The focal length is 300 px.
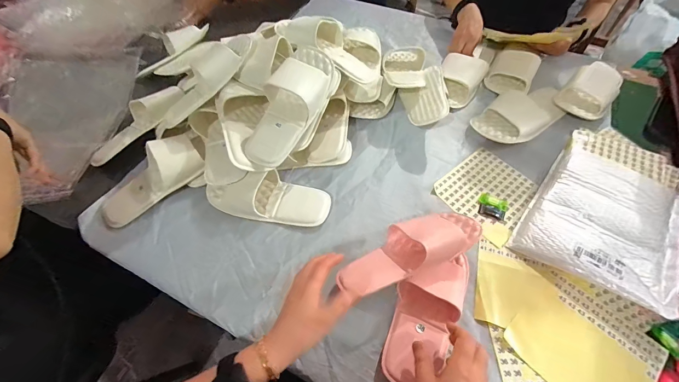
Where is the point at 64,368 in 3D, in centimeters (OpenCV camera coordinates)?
(-55.3, 35.8, 61.3)

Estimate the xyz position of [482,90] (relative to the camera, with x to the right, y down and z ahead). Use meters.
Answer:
(0.347, -0.244, 0.741)

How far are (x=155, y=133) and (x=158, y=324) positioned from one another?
2.448 ft

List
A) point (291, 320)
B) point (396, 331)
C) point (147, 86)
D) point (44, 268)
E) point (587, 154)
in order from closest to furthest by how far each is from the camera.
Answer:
point (291, 320) → point (396, 331) → point (44, 268) → point (587, 154) → point (147, 86)

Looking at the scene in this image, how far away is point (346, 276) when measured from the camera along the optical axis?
1.483 ft

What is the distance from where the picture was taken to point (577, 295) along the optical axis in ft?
1.55

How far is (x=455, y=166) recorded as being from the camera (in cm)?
61.1

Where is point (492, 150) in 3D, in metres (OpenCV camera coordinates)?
(0.319, -0.085, 0.637)

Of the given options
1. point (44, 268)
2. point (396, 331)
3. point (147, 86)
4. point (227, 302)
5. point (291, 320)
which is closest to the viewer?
point (291, 320)

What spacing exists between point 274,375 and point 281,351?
0.95 inches

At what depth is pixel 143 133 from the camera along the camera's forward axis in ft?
2.06

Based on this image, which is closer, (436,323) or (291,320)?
(291,320)

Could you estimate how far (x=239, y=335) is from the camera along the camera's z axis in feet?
1.52

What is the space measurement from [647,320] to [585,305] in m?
0.09

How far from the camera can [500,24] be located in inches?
40.63

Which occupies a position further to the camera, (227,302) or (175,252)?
(175,252)

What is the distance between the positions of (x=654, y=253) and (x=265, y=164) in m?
0.65

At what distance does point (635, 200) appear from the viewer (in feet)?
1.76

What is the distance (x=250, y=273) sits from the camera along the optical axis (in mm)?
504

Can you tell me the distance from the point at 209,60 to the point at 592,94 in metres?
0.80

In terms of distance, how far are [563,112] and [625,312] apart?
430mm

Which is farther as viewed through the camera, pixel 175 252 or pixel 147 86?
pixel 147 86

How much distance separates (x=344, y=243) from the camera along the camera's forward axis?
531mm
